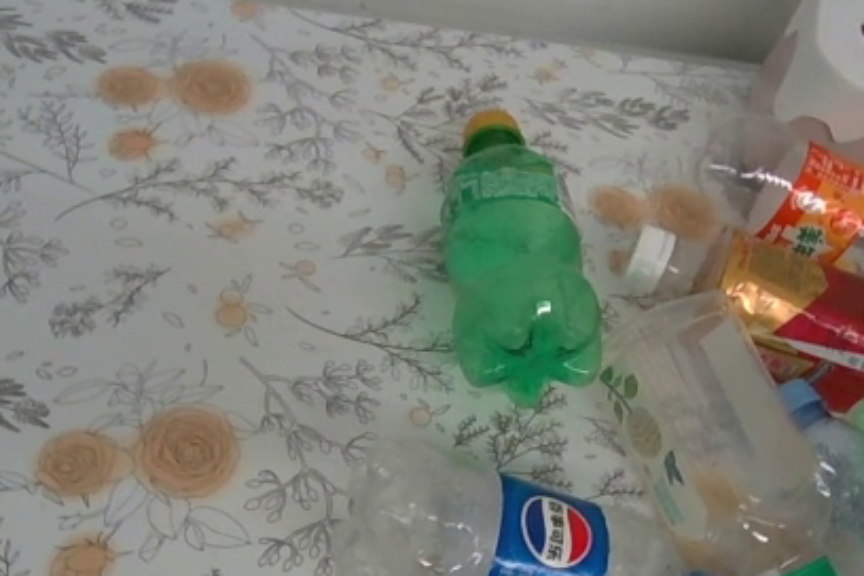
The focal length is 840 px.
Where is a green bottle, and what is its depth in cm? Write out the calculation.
Pixel: (517, 259)
Edge pixels: (447, 277), (581, 239)
Apparent span = sqrt((581 - 447)**2 + (277 - 239)**2) = 139 px
Actual span ~ 6.1 cm
Depth = focal length * actual span / apparent span = 840 * 6.1 / 139 = 36.9 cm
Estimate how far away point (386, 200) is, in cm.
42.1
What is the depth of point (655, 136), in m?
0.493
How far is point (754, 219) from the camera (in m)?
0.448
